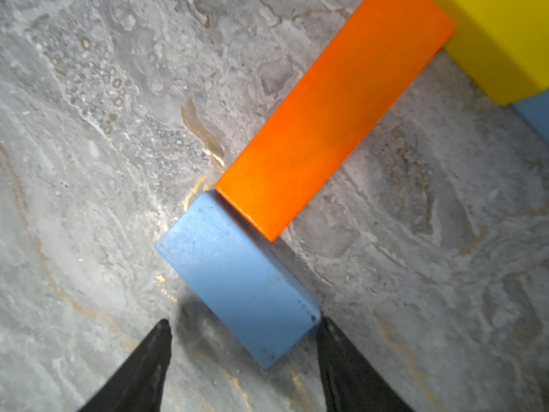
larger camera distance the surface at (231, 236) or the surface at (493, 287): the surface at (493, 287)
range the surface at (33, 262) to the surface at (325, 350): 0.133m
the surface at (33, 262) observed depth: 0.094m
the surface at (248, 29) camera range: 0.090m
measured distance the surface at (187, 75) to the surface at (231, 236): 0.064m
